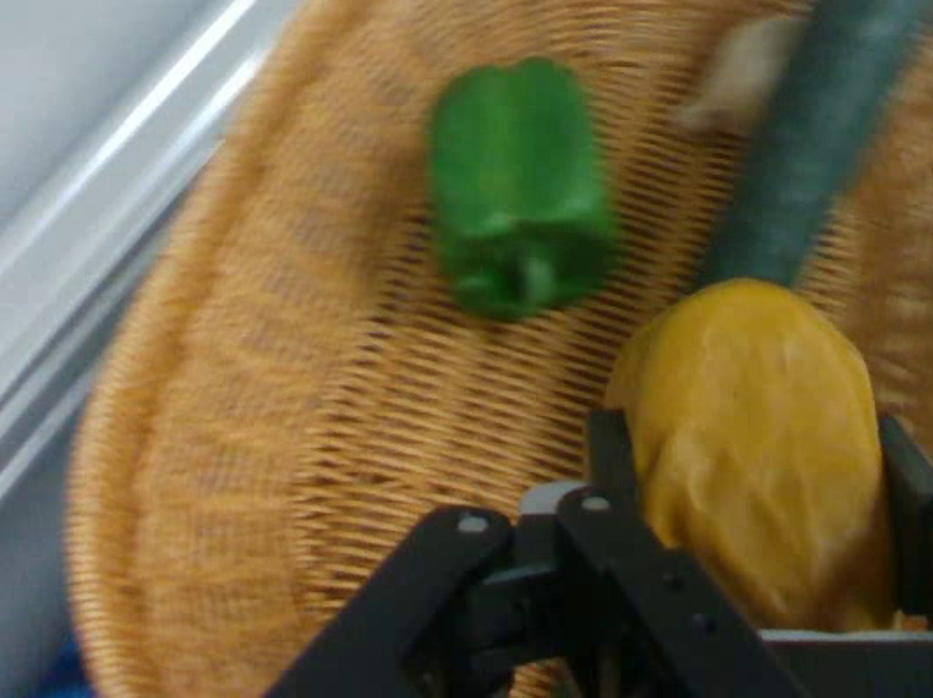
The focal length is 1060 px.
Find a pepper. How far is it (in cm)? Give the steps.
Pixel: (519, 189)
Endpoints: (496, 68), (539, 313)
Size in the image = sqrt((539 - 496)^2 + (313 - 68)^2) = 249 px
Physical size ≈ 8.8 cm
Distance = focal length * physical size / size in the image = 1060 * 8.8 / 249 = 37.5 cm
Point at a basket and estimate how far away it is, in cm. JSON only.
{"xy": [267, 434], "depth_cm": 37.7}
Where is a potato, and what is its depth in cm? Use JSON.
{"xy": [757, 453], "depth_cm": 15.9}
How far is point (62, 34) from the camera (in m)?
0.469
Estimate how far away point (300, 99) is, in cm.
39.0
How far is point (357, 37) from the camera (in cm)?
40.6
